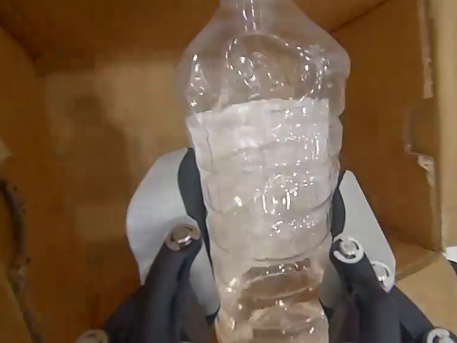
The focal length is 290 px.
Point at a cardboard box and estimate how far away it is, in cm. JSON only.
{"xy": [48, 11], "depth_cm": 17.3}
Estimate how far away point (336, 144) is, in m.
0.118
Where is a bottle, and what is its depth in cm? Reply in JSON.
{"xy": [262, 75], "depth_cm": 9.8}
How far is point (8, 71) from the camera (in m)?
0.171
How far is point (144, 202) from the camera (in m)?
0.104
